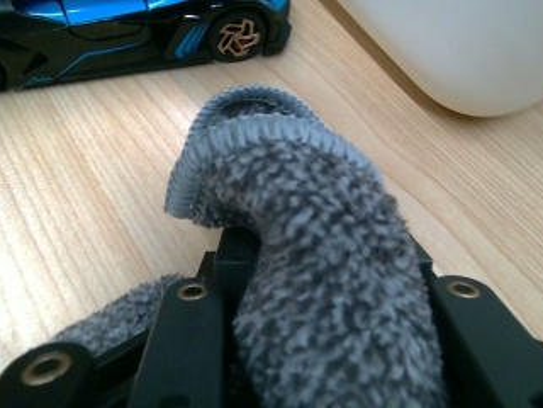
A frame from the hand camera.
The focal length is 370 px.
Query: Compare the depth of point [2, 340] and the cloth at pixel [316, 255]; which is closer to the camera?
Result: The cloth at pixel [316, 255].
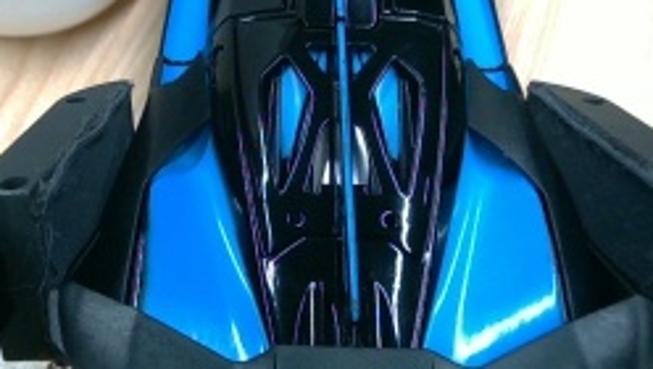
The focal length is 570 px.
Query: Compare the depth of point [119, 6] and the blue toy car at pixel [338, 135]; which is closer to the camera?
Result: The blue toy car at pixel [338, 135].
